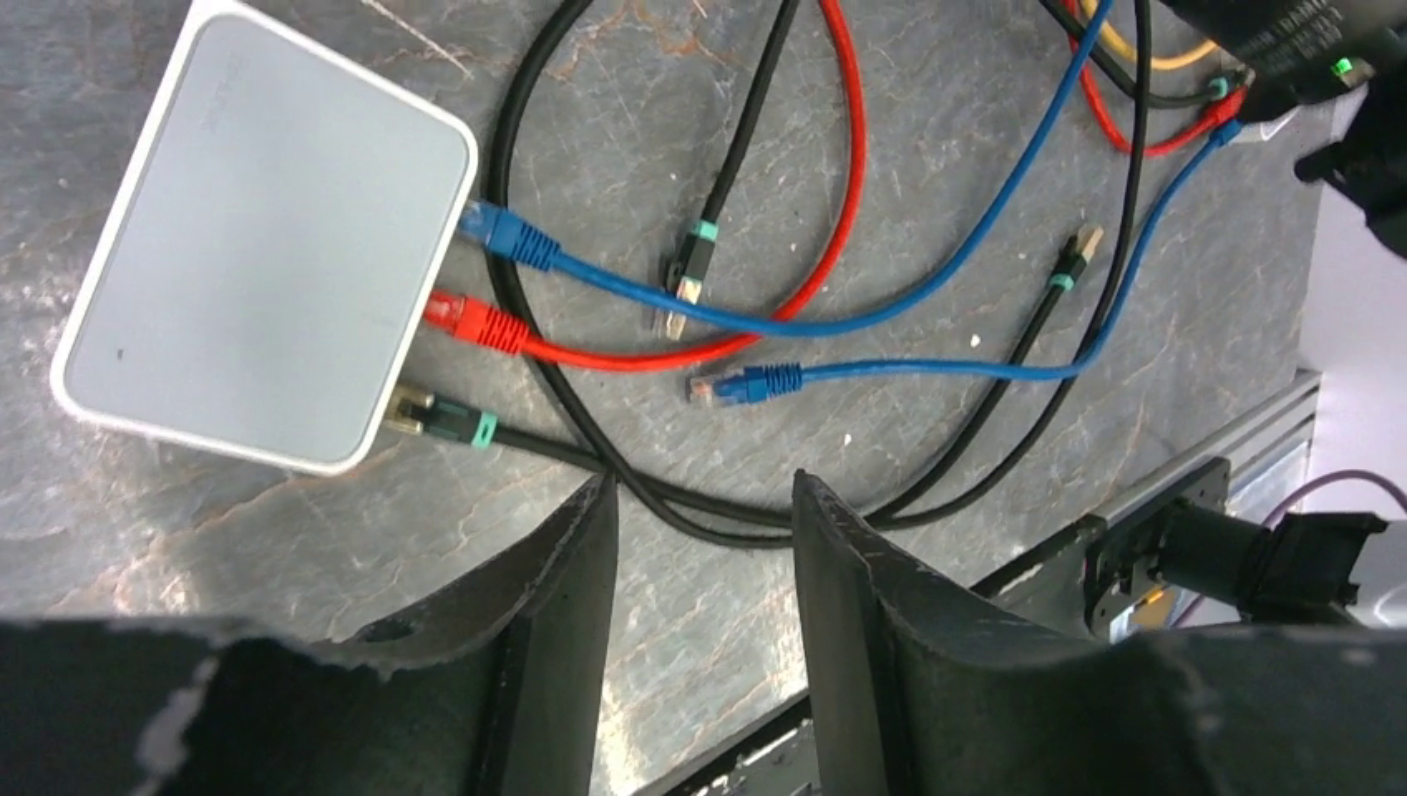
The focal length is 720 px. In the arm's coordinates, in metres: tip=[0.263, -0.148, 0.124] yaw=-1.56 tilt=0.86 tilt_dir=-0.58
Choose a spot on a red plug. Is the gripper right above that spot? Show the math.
Red plug: at (472, 319)
Spot straight below the gripper: (521, 398)
Gap right in the image ≈ -0.020 m
Gap up in the image ≈ 0.029 m
Image right, in the arm's axes = (cos(yaw), sin(yaw)) = (cos(-1.56), sin(-1.56)) = (0.011, -1.000)
Image up, in the arm's axes = (-sin(yaw), cos(yaw)) = (1.000, 0.011)
Move = gap right × image right + gap up × image up = -0.020 × (0.011, -1.000) + 0.029 × (1.000, 0.011) = (0.029, 0.020) m
Target = tip + move = (0.263, -0.148) + (0.029, 0.020) = (0.292, -0.128) m
Length of the move = √(0.029² + 0.020²) = 0.035 m
Lined up (within 0.02 m)? 0.035 ≥ 0.02, so no
